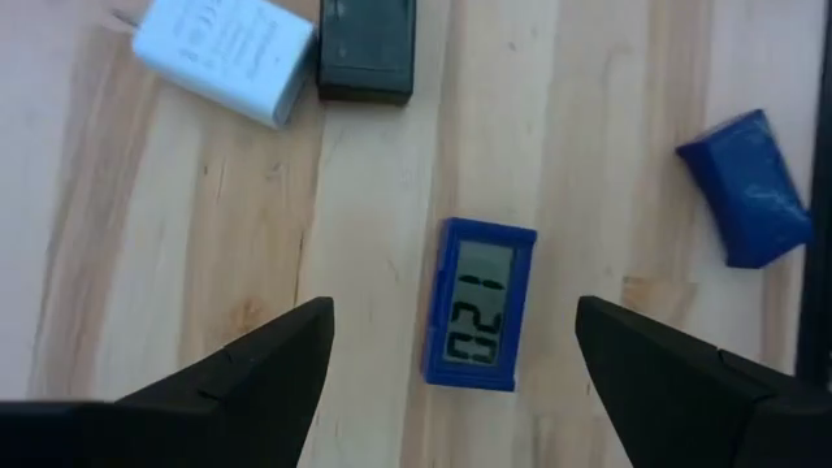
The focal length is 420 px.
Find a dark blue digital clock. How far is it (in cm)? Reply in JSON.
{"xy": [484, 264], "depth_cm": 15.1}
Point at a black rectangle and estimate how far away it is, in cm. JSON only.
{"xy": [368, 26], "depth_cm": 14.2}
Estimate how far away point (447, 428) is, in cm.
16.4
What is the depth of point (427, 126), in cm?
16.3
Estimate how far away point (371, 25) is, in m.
0.142
